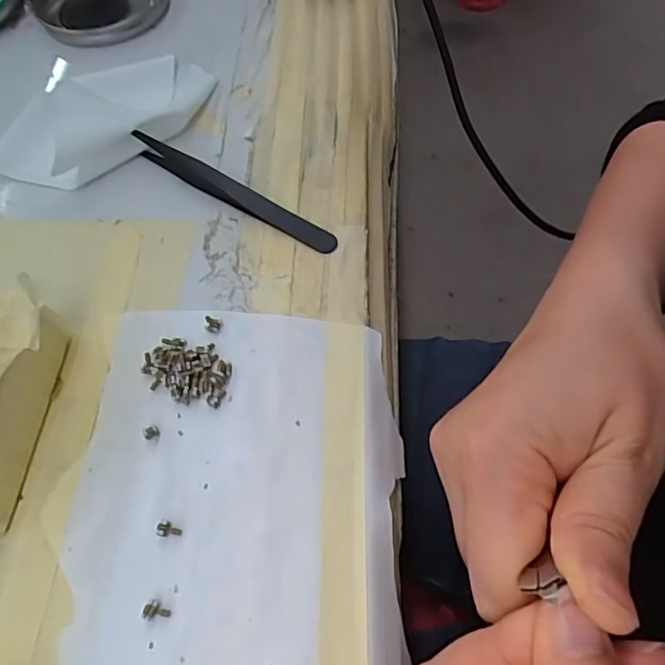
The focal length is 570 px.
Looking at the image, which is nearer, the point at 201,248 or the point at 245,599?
the point at 245,599

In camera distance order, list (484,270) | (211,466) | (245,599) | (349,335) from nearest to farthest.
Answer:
1. (245,599)
2. (211,466)
3. (349,335)
4. (484,270)

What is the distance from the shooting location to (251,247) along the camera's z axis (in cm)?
25.1

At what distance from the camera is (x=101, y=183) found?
0.898 feet

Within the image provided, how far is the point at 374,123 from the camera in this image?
29.3 cm

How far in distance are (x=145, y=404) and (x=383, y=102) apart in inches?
7.86

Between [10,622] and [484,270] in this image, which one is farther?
[484,270]

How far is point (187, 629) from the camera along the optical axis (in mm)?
177

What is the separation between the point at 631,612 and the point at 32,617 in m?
0.174

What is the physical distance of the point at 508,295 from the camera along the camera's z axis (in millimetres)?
1154

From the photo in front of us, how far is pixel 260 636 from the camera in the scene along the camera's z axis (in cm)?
17.5

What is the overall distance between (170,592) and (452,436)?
10.3 cm

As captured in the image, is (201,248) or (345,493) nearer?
(345,493)

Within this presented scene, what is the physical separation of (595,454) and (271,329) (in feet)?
0.412

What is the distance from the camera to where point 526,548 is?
152mm

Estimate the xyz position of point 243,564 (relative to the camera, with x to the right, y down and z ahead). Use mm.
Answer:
(-29, 76, 187)

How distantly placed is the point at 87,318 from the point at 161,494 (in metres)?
0.085

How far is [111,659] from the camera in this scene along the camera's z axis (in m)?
0.174

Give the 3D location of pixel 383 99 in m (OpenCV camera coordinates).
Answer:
(0.027, -0.124, 0.303)

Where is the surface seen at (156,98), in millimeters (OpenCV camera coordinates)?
(-94, -124, 302)

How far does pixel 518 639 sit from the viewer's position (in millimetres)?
139

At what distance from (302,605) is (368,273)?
0.131 metres

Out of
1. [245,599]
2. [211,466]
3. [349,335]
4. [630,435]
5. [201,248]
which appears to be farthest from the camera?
[201,248]
